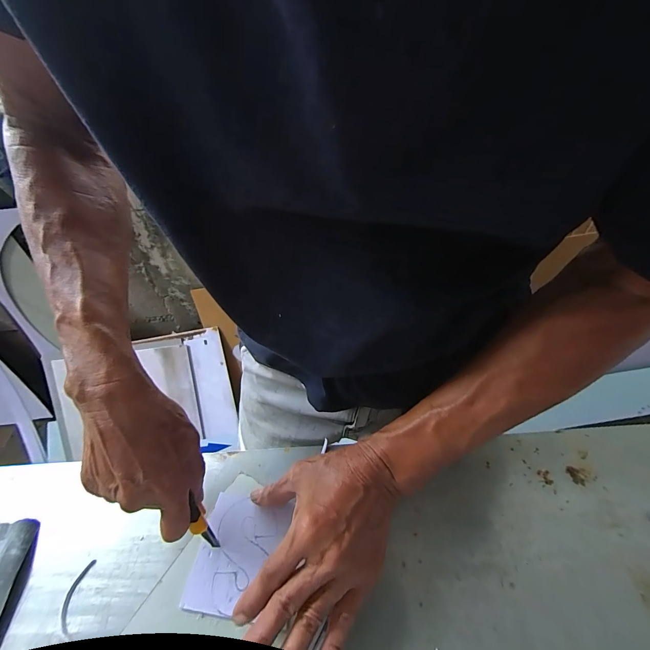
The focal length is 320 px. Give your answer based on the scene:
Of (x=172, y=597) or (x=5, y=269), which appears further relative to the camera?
(x=5, y=269)

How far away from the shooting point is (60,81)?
0.570 feet

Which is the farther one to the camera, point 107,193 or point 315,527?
point 107,193

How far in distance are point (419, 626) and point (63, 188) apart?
454mm

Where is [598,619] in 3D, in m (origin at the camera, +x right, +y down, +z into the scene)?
(0.214, 0.231, 0.254)

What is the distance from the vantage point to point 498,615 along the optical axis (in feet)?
0.849

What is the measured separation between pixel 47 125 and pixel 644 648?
0.600 metres

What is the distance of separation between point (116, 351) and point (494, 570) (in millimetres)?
359

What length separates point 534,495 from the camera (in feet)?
1.027

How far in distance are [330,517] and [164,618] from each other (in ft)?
0.568

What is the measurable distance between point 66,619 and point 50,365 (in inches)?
41.08

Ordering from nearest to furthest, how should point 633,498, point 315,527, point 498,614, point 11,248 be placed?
1. point 315,527
2. point 498,614
3. point 633,498
4. point 11,248

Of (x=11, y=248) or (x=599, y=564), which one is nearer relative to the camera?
(x=599, y=564)

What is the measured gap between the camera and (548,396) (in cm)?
23.1

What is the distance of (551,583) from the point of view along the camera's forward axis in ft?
0.886

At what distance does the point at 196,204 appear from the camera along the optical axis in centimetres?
22.3

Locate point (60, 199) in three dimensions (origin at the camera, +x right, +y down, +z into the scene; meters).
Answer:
(-0.211, -0.100, 0.259)

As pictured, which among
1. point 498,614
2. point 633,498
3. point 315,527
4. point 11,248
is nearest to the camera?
point 315,527

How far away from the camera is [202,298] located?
3.390ft

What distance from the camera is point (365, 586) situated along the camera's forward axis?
243 millimetres

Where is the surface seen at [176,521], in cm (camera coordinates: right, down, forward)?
(-12.1, 16.0, 26.4)

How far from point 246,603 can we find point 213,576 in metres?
0.056

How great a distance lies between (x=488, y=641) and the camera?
25.0 cm
